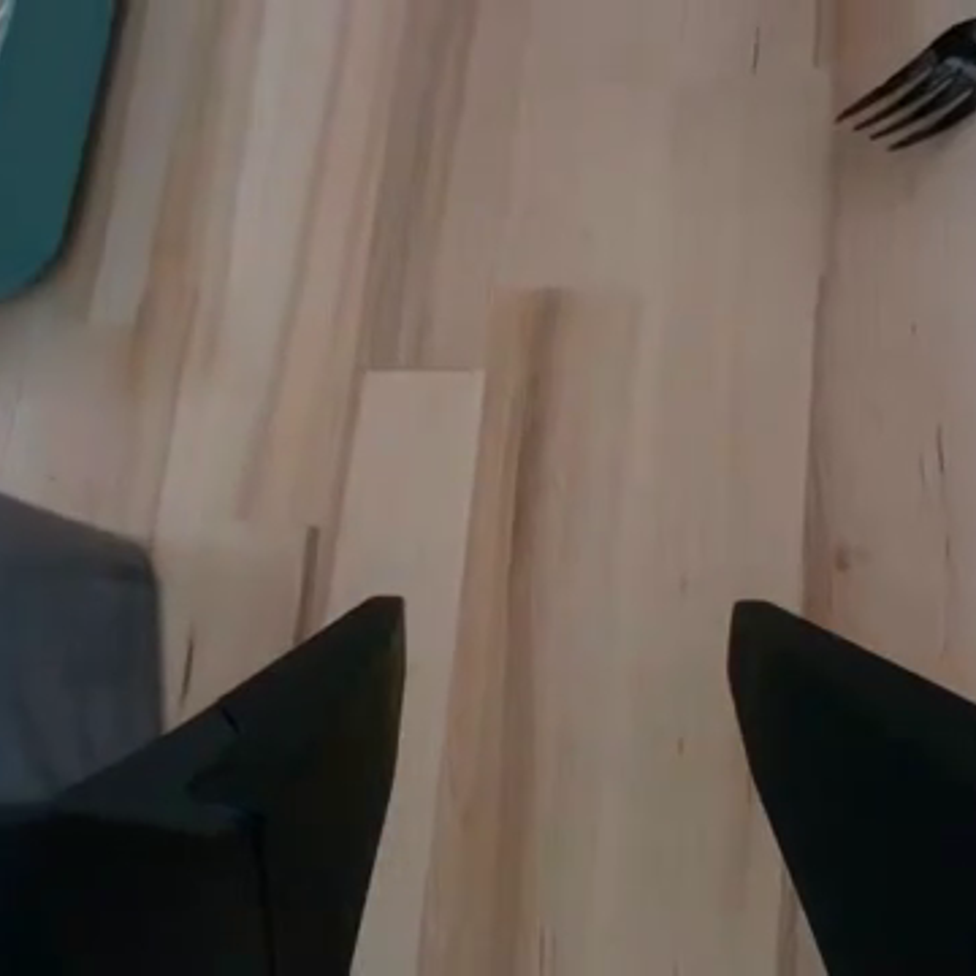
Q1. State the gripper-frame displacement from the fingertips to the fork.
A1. 109mm right, then 81mm up, then 159mm forward

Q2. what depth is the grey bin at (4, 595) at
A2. 229mm

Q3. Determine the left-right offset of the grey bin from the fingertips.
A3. 141mm left

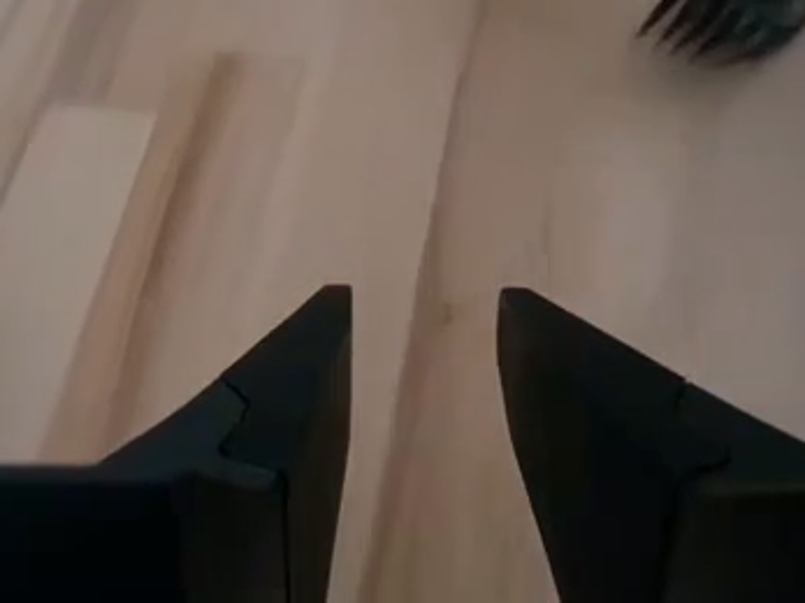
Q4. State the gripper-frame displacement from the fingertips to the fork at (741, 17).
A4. 99mm right, then 30mm up, then 128mm forward

